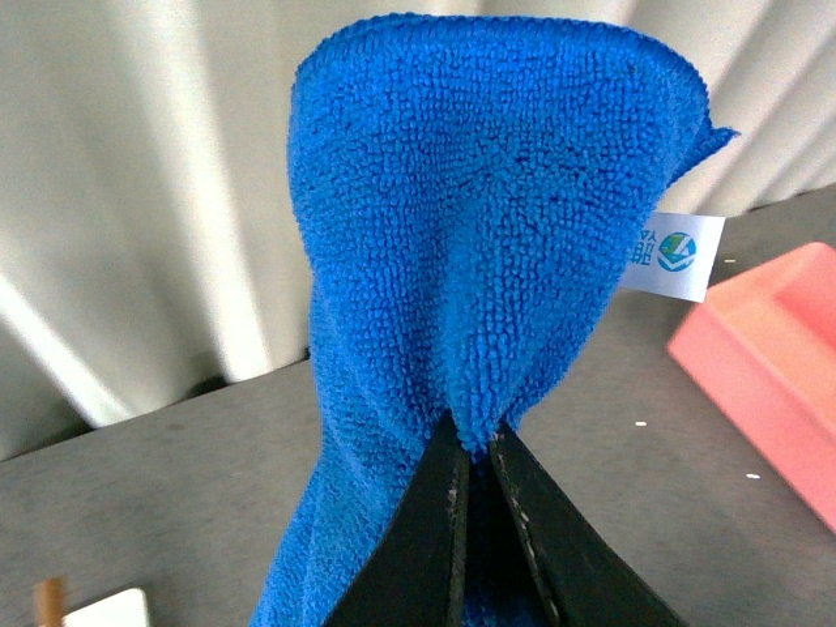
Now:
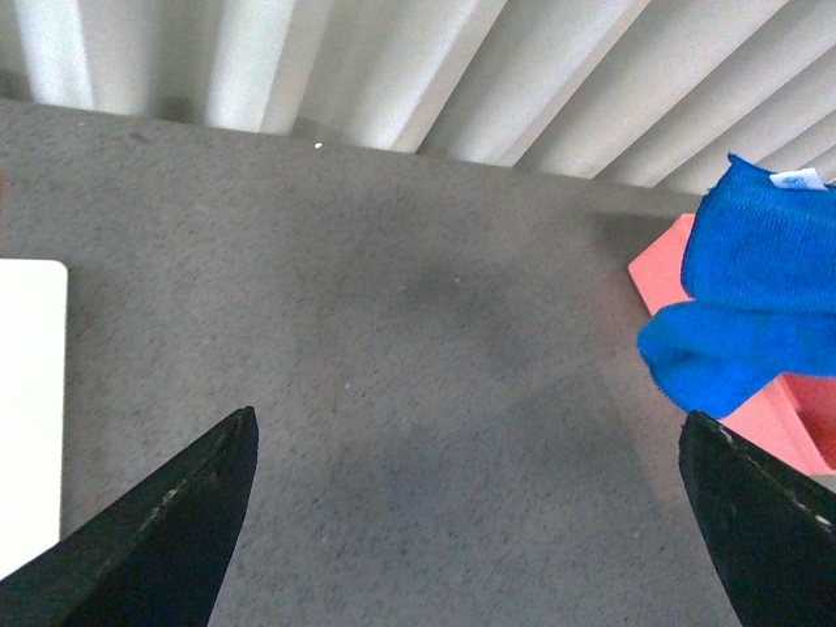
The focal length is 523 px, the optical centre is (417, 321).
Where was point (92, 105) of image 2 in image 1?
[131, 412]
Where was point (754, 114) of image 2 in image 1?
[751, 140]
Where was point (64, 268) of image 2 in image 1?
[139, 591]
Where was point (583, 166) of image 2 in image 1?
hidden
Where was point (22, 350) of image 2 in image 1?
out of view
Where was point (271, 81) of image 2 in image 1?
[263, 343]
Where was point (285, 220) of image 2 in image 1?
[313, 452]
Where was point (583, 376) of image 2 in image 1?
[648, 502]
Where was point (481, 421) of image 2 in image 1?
hidden
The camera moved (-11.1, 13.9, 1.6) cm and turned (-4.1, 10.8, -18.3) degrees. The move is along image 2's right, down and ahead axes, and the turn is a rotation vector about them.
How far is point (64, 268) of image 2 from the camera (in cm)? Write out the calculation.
Match in image 1: (139, 591)
Lens distortion: small
Corrected for the turn = (139, 591) rotated by (4.1, -10.8, 18.3) degrees = (-69, 453)
Disparity in y = 453 - 268 = 185 px
Pixels from centre = 453 - 321 = 132 px
Depth = (focal length · move down - pixels from centre · move ahead) / disparity = (523 · 13.9 - 132 · 1.6) / 185 = (7269.7 - 211.2) / 185 = 7058.5 / 185 = 38.2 cm
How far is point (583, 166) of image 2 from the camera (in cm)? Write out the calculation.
Match in image 1: hidden, so can't triangulate
Estimated depth ≈ 74.2 cm
